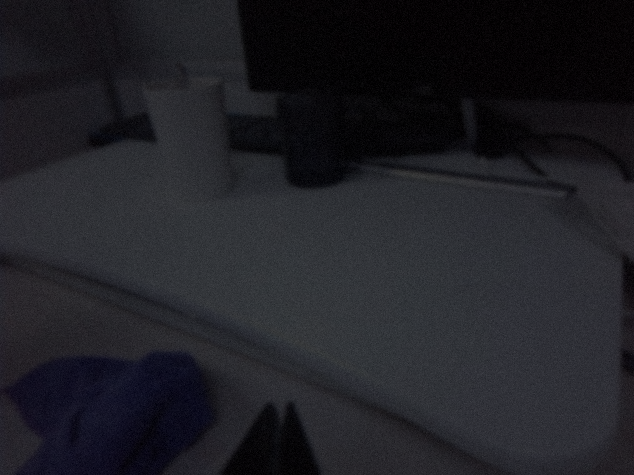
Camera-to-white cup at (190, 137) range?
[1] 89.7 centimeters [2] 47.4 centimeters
[2]

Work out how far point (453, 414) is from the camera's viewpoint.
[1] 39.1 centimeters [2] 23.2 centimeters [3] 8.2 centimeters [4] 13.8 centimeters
[2]

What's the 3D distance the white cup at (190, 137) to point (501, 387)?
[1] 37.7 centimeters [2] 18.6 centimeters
[1]

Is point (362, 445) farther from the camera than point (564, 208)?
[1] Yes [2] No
[2]

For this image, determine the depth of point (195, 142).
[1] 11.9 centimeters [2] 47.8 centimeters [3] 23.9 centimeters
[2]

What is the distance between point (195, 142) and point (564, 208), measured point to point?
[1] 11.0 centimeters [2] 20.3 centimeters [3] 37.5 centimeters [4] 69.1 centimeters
[3]

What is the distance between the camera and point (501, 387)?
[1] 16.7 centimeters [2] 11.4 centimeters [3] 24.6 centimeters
[3]

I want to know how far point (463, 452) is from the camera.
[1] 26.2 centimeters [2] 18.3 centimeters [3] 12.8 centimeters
[1]

